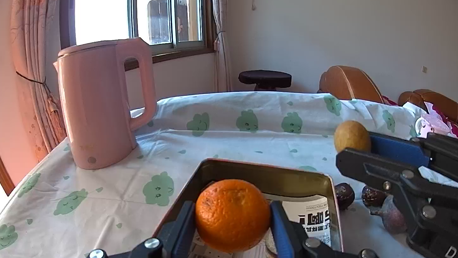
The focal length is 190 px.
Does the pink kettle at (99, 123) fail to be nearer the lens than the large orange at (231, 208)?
yes
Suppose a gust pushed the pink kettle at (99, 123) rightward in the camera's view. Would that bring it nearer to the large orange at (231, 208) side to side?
yes
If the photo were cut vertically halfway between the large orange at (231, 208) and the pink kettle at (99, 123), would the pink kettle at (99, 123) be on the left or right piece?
left
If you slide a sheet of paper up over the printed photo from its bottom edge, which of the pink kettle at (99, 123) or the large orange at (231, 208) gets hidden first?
the large orange
